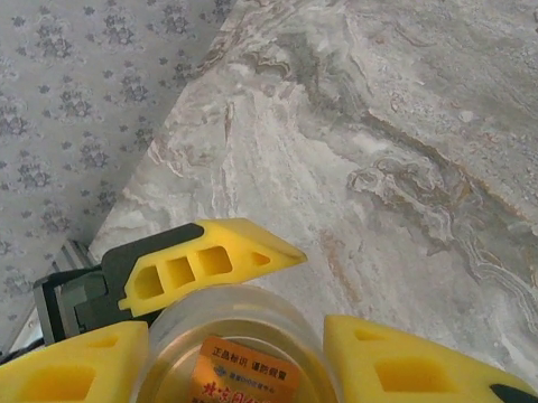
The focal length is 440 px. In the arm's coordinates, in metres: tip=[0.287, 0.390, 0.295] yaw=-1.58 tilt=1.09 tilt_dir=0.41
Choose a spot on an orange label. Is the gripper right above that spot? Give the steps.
Orange label: pixel (244, 391)
Where the gripper would land: (234, 338)
Error right in the picture ~ 0.010 m
Error up in the picture ~ -0.011 m
Picture right, in the arm's axes = (cos(yaw), sin(yaw)) = (cos(-1.58), sin(-1.58)) = (-0.009, -1.000)
Picture up, in the arm's axes = (-sin(yaw), cos(yaw)) = (1.000, -0.009)
Move = error right * picture right + error up * picture up = 0.010 * (-0.009, -1.000) + (-0.011) * (1.000, -0.009) = (-0.011, -0.010) m
Goal = tip + move = (0.287, 0.390) + (-0.011, -0.010) = (0.276, 0.380) m
Distance to move = sqrt((-0.011)**2 + (-0.010)**2) = 0.015 m
Lined up (within 0.02 m)? 0.015 < 0.02, so yes
